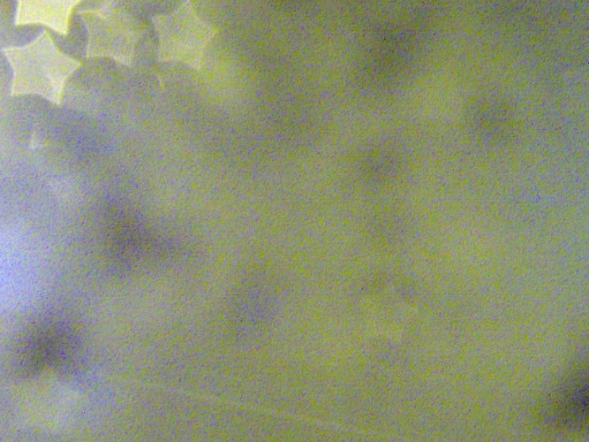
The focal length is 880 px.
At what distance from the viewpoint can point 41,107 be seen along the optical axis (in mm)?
14000

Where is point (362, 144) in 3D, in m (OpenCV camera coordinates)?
(0.69, -0.74, 8.77)

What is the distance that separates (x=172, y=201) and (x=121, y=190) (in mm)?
1050

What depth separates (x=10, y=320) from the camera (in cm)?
1449

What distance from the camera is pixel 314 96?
30.3 feet

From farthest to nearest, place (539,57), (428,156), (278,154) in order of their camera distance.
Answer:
(278,154)
(428,156)
(539,57)

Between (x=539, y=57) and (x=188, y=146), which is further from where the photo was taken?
(x=188, y=146)

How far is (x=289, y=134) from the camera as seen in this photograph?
31.6 feet

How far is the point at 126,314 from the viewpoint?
469 inches

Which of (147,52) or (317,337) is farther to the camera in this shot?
(147,52)

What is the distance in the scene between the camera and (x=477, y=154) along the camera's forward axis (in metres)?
7.63

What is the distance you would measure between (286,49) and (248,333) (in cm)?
301

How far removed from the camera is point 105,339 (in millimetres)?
12005

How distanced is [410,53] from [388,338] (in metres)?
2.60

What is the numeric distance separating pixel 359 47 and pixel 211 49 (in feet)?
7.92

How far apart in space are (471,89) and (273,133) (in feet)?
9.38

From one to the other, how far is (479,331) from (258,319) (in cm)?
314

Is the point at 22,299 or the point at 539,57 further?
the point at 22,299

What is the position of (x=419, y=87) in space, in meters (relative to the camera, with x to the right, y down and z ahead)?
(1.18, -1.20, 8.11)

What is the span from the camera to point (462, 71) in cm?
767

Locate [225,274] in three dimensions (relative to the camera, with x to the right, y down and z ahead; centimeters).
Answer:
(-76, 60, 1047)

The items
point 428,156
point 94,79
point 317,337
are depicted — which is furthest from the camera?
point 94,79

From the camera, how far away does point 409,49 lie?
26.6 feet
